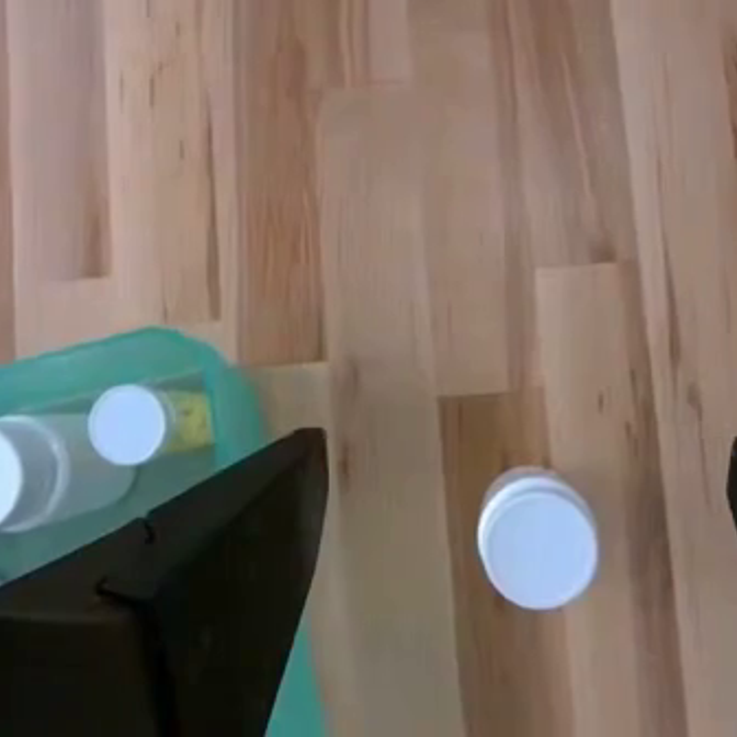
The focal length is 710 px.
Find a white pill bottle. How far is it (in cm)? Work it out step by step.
Location: (538, 540)
Opposite edges: (477, 539), (597, 539)
Size in the image = 597 - 477 = 120 px
True size: about 3.8 cm
Depth = focal length * true size / size in the image = 710 * 3.8 / 120 = 22.5 cm
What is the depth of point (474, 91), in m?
0.31
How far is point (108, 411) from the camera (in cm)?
23.6
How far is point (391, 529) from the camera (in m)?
0.29
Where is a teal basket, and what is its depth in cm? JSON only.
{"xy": [31, 398], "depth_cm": 24.1}
